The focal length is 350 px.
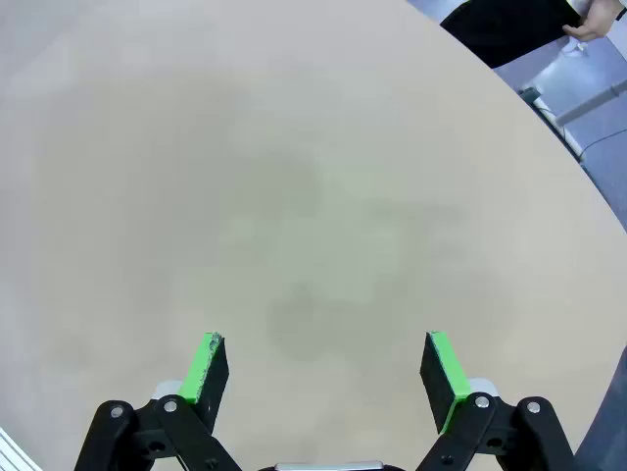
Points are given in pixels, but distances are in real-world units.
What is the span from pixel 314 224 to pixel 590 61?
2.517 metres

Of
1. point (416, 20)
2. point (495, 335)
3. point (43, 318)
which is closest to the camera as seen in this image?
point (43, 318)

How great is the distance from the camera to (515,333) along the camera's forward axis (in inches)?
11.18

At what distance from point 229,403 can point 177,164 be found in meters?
0.184

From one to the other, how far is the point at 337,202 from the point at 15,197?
0.279 metres

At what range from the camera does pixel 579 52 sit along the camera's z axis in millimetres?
1571

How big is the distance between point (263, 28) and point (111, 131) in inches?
6.31

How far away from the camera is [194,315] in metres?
0.243

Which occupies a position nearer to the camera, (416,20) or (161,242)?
(161,242)

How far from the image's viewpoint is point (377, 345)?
10.31 inches

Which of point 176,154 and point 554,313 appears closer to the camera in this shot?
point 176,154

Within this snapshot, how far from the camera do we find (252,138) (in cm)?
26.5

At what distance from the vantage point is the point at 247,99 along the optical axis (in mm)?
268

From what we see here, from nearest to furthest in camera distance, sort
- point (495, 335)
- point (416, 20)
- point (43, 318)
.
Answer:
point (43, 318), point (495, 335), point (416, 20)

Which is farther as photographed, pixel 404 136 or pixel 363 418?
pixel 404 136

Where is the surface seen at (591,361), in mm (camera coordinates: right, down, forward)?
(315, 137, 299)

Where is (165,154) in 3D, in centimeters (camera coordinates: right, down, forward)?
(-11.6, -6.7, 25.2)

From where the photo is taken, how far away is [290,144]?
269mm

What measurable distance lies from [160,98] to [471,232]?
28.6 cm

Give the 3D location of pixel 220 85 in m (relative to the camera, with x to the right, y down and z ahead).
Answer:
(-0.077, -0.128, 0.266)

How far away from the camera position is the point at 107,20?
0.255m

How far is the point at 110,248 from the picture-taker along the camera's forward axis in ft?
0.778

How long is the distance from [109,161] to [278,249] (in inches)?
6.06
